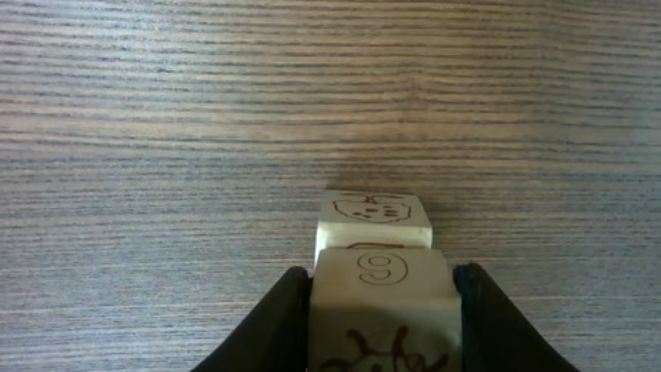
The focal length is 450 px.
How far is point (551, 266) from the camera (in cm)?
15.4
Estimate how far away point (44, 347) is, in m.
0.147
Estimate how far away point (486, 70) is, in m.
0.141
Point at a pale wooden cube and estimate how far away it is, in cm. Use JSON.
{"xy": [386, 298], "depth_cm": 8.0}
